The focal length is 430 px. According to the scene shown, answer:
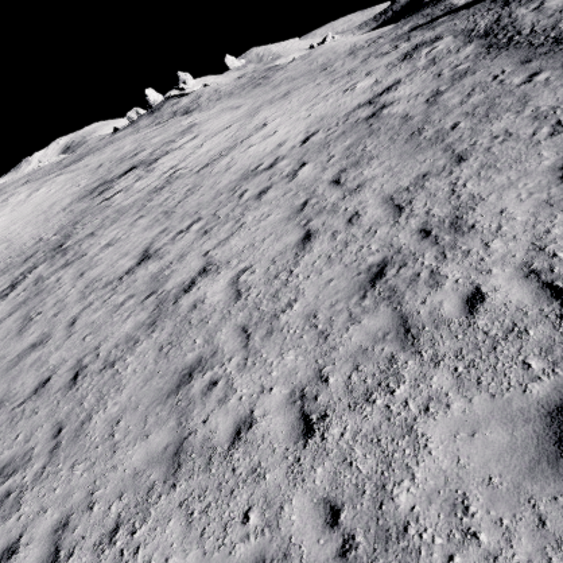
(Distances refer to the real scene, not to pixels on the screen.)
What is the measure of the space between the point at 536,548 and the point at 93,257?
14.6 metres

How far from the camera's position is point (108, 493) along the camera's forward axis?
20.7 ft

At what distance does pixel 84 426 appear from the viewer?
7.82 m

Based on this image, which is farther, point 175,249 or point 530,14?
point 530,14

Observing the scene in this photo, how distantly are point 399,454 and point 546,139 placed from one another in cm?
832

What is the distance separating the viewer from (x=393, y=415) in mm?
5761

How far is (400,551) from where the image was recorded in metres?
4.39

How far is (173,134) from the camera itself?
29.8 m

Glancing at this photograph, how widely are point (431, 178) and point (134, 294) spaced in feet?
26.5

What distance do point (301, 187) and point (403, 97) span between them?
6.13 metres

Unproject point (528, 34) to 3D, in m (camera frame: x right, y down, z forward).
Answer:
(8.59, -8.56, 16.51)

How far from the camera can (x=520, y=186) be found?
9035 mm

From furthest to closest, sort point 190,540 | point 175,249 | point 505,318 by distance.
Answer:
point 175,249, point 505,318, point 190,540

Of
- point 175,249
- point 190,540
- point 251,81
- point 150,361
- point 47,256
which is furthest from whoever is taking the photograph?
point 251,81

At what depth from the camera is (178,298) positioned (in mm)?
10479

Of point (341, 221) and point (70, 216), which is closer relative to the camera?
point (341, 221)

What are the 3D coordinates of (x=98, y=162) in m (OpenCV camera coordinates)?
(-11.86, -7.59, 27.97)

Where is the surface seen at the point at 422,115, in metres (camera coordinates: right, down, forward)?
(4.28, -5.05, 14.10)

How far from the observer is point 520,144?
10.4 metres

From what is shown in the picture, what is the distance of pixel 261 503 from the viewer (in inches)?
211

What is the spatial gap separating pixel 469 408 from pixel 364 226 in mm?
5355

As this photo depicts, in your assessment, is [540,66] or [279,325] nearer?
[279,325]

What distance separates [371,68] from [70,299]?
18214mm
